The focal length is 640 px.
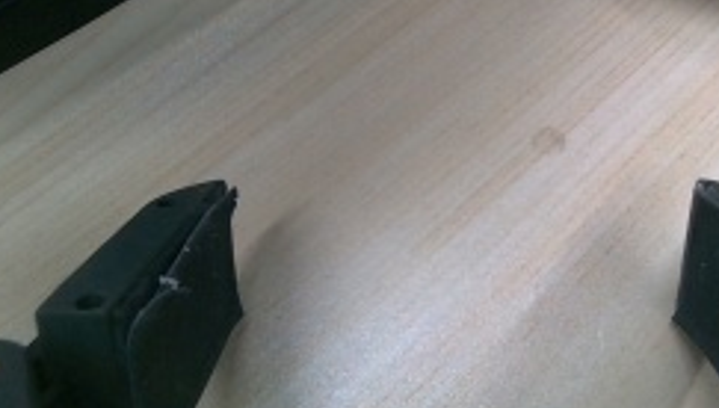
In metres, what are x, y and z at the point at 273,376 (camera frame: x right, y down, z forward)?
(-0.013, 0.027, 0.102)

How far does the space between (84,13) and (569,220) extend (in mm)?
106

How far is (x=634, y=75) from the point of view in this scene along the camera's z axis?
0.410 ft

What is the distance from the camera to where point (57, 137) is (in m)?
0.124

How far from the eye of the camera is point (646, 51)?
0.418 ft

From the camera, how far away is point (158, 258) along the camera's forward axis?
71mm

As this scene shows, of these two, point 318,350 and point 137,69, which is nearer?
point 318,350

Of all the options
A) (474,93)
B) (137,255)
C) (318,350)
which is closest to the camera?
(137,255)

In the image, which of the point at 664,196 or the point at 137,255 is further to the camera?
the point at 664,196

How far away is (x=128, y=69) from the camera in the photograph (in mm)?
131

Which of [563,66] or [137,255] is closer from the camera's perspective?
[137,255]

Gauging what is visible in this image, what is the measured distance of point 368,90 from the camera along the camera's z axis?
0.414 feet

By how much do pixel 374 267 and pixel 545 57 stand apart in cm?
5.7

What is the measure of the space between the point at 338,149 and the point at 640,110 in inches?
2.32

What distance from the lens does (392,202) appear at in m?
0.115

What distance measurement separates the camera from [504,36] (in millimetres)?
131

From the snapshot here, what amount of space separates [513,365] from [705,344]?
0.028m

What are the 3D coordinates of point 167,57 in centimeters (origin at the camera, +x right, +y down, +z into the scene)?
(-3.9, -3.0, 13.2)

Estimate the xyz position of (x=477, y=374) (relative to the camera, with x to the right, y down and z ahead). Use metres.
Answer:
(0.019, 0.027, 0.101)

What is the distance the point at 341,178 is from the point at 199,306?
0.148ft

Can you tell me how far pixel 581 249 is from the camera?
109 mm

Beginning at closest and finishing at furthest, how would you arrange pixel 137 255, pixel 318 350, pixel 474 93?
pixel 137 255
pixel 318 350
pixel 474 93

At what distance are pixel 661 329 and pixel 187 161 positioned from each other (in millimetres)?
87
